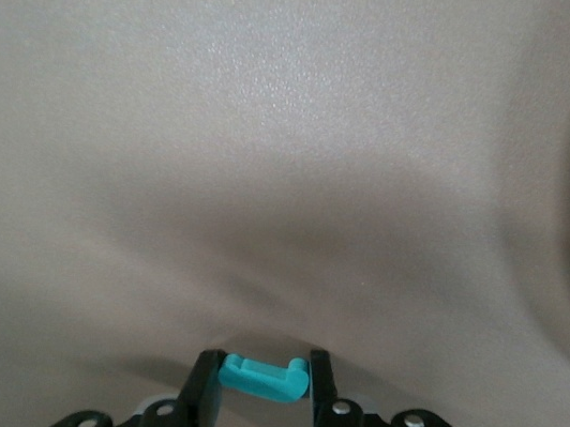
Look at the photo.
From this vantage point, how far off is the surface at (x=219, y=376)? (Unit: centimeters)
15.0 cm.
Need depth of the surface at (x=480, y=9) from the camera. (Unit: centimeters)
13.3 cm.
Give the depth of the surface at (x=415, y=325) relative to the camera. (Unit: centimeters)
15.1 cm.
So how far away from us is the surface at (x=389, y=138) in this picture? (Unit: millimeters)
141 mm.
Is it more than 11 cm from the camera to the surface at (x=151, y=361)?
Yes.
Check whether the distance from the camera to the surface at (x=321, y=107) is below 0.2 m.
Yes.
